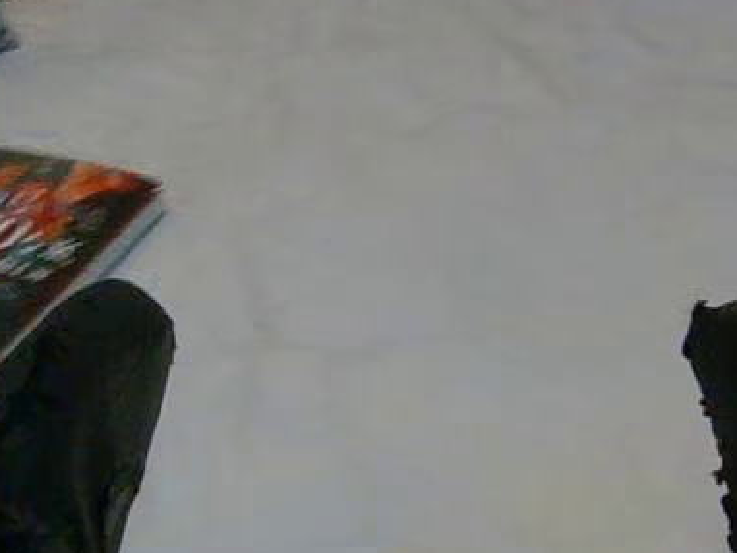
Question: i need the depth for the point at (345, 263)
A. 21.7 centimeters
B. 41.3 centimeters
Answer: B.

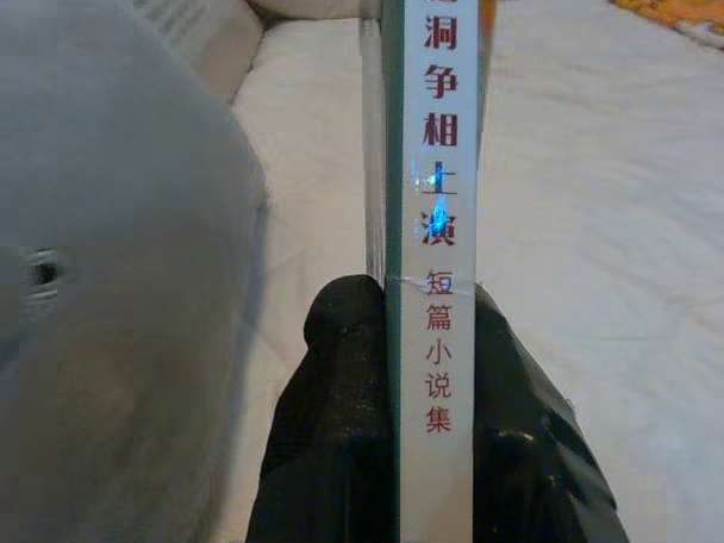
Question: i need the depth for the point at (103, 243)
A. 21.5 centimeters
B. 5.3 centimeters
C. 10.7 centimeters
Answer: A.

